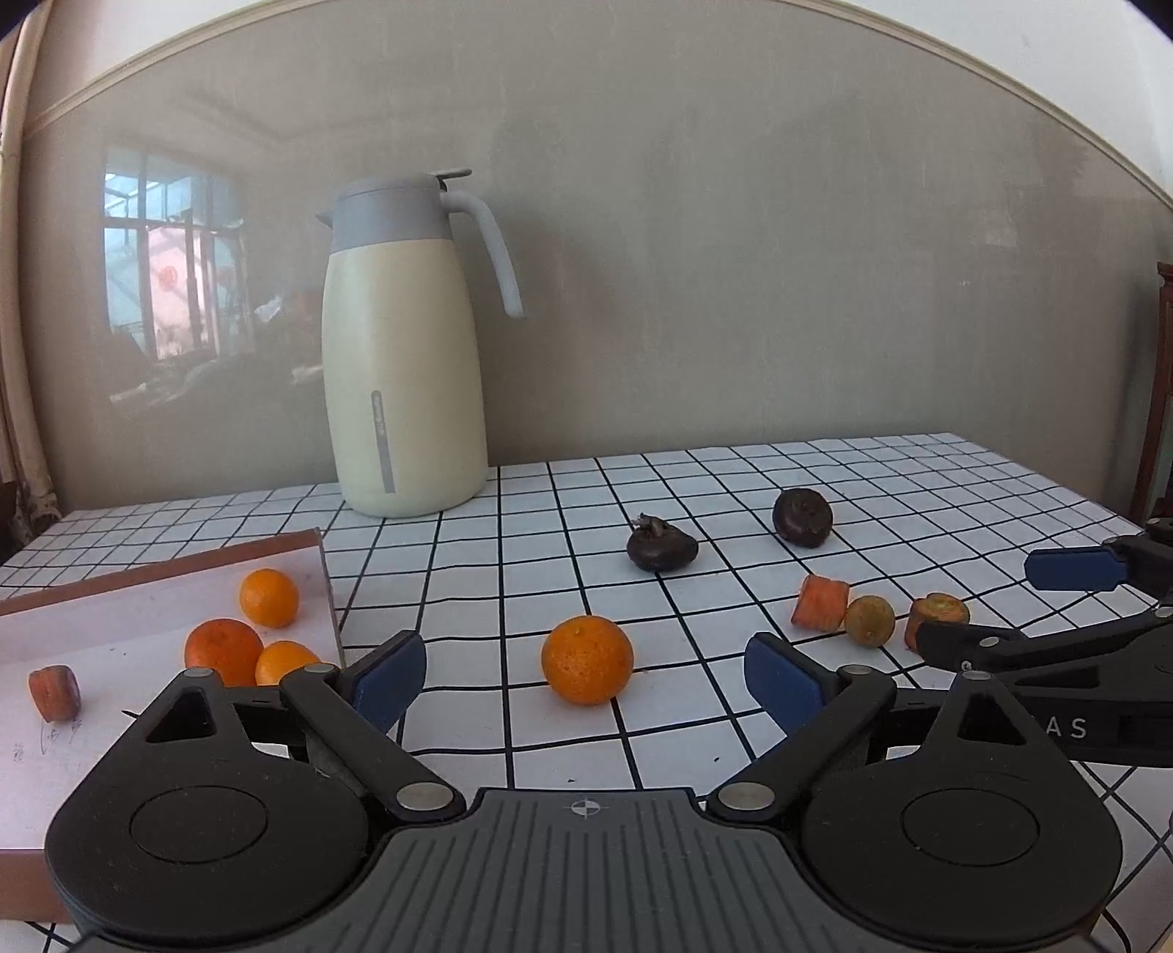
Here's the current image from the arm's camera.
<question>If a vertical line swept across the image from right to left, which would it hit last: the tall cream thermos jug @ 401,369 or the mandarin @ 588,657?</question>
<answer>the tall cream thermos jug</answer>
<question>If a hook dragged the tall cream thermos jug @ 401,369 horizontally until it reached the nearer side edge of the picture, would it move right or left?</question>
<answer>left</answer>
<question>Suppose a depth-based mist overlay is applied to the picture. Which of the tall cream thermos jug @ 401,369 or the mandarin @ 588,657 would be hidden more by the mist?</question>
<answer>the tall cream thermos jug</answer>
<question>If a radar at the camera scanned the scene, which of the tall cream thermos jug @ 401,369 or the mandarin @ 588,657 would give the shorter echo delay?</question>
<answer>the mandarin</answer>
